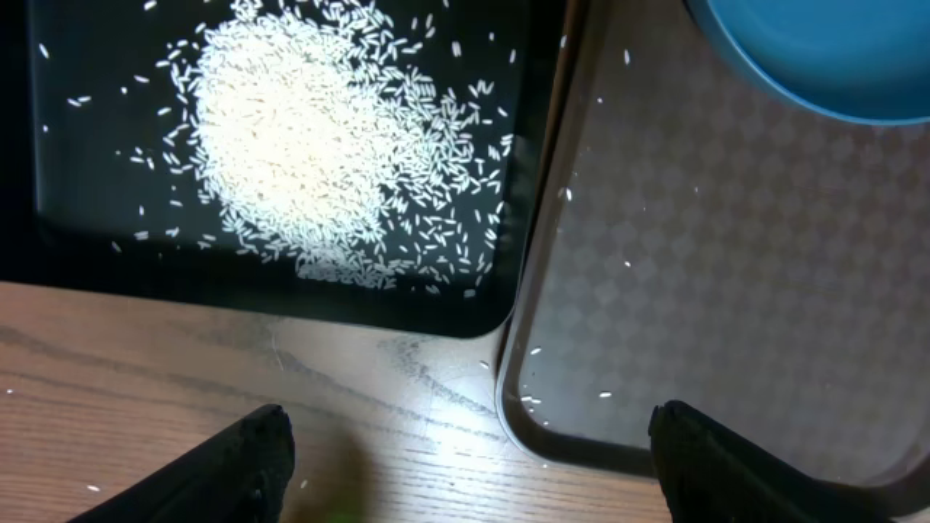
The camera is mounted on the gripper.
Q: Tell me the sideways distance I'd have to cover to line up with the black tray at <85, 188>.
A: The lateral shift required before the jaws line up with the black tray at <85, 188> is 20.5 cm left.
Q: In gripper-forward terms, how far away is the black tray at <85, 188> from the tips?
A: Ignoring sideways offset, the black tray at <85, 188> is ahead of the fingertips along the gripper's axis by 17.0 cm.
